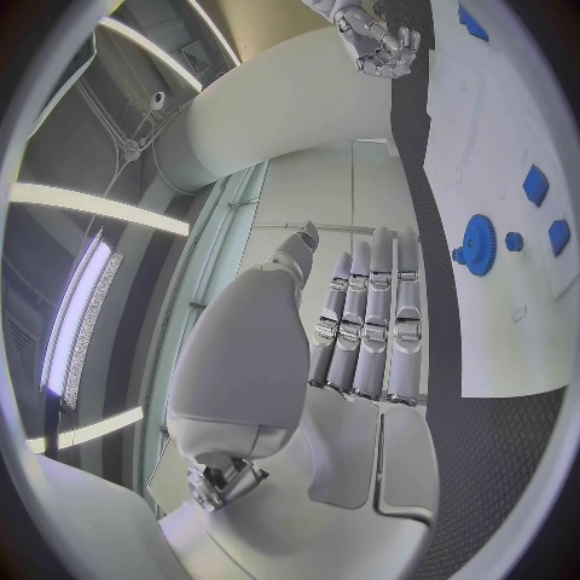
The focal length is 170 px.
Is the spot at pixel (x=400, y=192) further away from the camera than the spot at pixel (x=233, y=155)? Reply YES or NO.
NO.
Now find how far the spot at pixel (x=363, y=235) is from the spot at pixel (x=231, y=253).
1264 mm.
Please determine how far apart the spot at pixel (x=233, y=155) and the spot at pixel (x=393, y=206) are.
1443 mm.
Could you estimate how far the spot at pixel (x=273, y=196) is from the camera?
1472 mm.
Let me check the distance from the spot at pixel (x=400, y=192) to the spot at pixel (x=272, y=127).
1107 mm.
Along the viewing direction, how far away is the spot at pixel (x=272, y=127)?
1057 mm.
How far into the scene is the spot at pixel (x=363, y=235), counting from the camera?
1069 mm.
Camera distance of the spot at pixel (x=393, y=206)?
1060 mm.
